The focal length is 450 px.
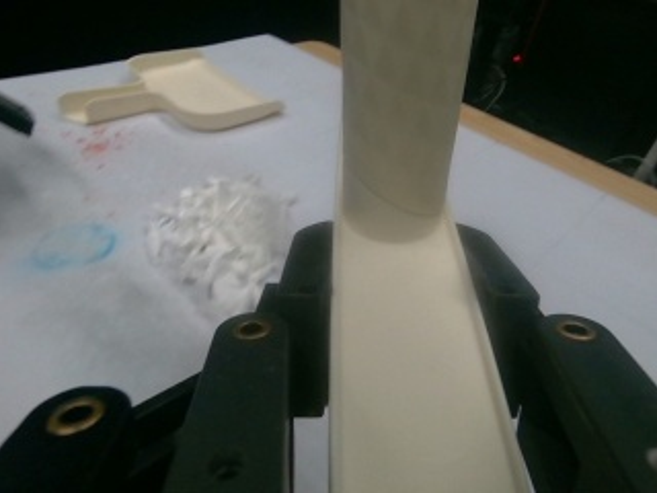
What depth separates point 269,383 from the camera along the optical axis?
61mm

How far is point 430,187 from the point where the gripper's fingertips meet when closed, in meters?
0.028

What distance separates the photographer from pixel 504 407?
0.223 feet

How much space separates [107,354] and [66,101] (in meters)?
0.290

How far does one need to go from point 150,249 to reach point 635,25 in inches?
66.85

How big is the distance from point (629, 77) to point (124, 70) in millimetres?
1579

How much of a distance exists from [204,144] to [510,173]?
0.288 meters

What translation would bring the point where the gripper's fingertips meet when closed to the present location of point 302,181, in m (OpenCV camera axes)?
(-0.036, -0.061, 0.268)

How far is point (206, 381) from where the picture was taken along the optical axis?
2.42 inches

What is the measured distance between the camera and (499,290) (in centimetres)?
8.0

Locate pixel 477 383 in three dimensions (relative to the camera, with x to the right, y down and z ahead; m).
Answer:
(0.024, 0.022, 0.072)

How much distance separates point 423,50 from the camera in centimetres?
7.3

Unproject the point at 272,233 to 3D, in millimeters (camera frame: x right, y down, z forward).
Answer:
(-40, -10, 324)

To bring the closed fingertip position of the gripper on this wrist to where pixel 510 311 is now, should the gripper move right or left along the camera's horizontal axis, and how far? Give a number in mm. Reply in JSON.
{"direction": "right", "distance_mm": 17}

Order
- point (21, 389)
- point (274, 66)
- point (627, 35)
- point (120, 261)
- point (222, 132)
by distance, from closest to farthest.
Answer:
1. point (21, 389)
2. point (120, 261)
3. point (222, 132)
4. point (274, 66)
5. point (627, 35)

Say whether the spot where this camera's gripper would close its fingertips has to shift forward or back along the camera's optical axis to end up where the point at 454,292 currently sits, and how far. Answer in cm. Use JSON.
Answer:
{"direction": "back", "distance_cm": 2.7}

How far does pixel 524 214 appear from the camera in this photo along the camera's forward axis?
370 millimetres

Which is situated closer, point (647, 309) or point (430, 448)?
point (430, 448)

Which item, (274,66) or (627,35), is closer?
(274,66)

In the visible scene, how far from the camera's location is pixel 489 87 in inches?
72.46

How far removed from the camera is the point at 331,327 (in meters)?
0.081

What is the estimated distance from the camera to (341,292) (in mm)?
86

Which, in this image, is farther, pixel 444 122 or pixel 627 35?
pixel 627 35

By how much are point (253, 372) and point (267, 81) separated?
1.703 ft

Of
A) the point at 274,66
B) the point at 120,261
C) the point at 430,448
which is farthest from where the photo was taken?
the point at 274,66

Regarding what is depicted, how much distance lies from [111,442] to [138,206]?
0.309 metres

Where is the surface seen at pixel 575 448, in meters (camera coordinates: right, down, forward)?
(0.032, 0.026, 0.055)
